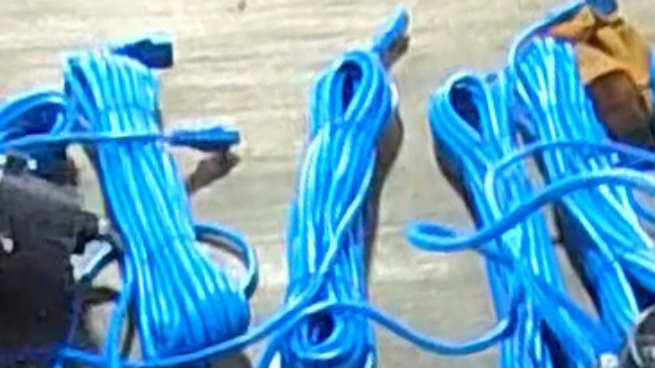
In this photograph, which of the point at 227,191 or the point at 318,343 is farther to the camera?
the point at 227,191

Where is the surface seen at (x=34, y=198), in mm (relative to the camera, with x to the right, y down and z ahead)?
(-197, 10, 829)

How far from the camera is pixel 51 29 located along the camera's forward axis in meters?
1.175

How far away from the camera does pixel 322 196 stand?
912mm

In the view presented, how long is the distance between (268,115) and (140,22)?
0.658ft

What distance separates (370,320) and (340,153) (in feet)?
0.630

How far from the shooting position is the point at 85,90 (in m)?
1.032

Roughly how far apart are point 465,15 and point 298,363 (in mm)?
514

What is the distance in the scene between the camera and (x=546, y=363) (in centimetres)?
79.3

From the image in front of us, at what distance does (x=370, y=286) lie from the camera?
897mm

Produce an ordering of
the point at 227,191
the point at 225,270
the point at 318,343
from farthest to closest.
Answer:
1. the point at 227,191
2. the point at 225,270
3. the point at 318,343

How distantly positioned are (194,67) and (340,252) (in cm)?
32.6

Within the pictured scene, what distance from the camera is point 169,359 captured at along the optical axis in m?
0.795

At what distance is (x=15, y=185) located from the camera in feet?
2.711

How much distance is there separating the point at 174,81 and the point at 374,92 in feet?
0.682

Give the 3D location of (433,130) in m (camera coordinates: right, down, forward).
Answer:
(0.086, -0.044, 0.994)

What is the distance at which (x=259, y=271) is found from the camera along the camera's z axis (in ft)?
2.871

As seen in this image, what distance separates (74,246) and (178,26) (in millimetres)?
402

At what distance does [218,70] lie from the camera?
1115 millimetres

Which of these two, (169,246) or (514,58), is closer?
(169,246)

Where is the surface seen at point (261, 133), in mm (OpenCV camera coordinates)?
(-56, -42, 1028)

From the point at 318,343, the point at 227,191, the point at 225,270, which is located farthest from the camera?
the point at 227,191
